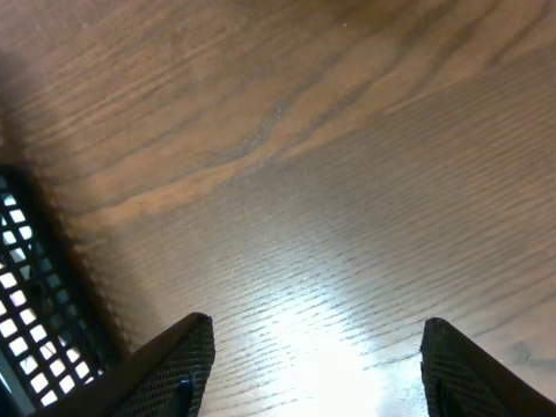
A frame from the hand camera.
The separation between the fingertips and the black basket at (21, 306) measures 21.9 cm.
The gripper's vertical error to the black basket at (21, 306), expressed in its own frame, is 7.6 cm down.
